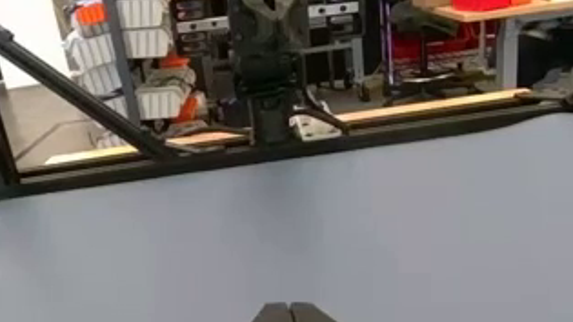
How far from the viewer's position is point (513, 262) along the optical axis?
0.447 meters

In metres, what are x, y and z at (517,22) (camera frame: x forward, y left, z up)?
(2.606, -0.947, 0.564)

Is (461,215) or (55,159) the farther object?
(55,159)

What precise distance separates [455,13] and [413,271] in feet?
7.201

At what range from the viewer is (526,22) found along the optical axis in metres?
2.777

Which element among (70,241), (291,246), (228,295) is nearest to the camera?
(228,295)

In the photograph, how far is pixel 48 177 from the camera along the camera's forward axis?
2.409 feet

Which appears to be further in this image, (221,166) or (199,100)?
(199,100)

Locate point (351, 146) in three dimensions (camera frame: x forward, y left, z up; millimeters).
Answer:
(723, -76, 16)

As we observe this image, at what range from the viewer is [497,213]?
52.2 cm

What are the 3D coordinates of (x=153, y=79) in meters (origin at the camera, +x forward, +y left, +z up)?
(2.854, 0.648, 0.392)

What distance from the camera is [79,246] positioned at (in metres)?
0.556

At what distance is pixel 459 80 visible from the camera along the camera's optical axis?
386.2cm

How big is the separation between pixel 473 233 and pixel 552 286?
0.294ft

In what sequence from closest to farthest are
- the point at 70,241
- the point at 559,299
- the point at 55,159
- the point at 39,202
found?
the point at 559,299
the point at 70,241
the point at 39,202
the point at 55,159

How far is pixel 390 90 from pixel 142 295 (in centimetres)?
349.5

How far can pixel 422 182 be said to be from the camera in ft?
1.986

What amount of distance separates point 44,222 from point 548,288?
1.620ft

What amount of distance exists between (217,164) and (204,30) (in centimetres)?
17.6

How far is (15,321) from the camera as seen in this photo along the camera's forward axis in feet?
1.431

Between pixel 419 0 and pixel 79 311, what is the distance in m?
2.631

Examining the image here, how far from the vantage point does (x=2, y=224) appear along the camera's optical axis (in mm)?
632

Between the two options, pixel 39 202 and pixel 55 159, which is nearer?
pixel 39 202
